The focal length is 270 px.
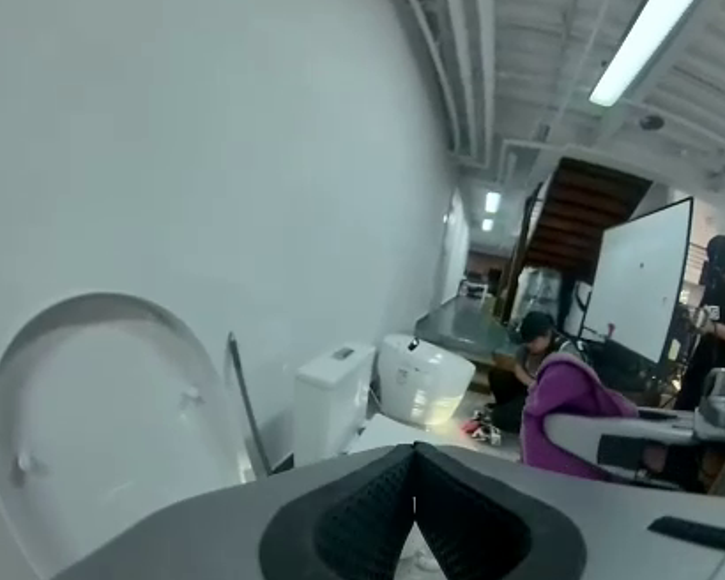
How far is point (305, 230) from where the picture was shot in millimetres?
1109

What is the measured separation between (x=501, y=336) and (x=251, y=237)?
3745mm

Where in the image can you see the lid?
(94,423)

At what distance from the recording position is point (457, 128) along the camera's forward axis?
254.3 centimetres

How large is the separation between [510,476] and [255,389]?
1.079 metres

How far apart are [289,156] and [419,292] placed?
2.481m

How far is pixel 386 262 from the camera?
1.998 metres

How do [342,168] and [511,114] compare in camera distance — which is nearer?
[342,168]

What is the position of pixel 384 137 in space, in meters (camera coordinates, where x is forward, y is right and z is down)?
(1.537, 0.112, -0.943)

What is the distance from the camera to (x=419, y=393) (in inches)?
66.98

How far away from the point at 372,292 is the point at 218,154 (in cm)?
131.9

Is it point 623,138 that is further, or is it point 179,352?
point 623,138

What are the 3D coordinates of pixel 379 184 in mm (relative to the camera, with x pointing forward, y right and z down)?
(1621, 93, -657)

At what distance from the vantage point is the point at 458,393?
169.2 cm

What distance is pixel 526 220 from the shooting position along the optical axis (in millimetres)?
4053

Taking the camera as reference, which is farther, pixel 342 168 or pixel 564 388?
pixel 342 168

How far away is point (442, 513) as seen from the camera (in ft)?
0.241

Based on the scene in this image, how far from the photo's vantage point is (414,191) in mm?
2252
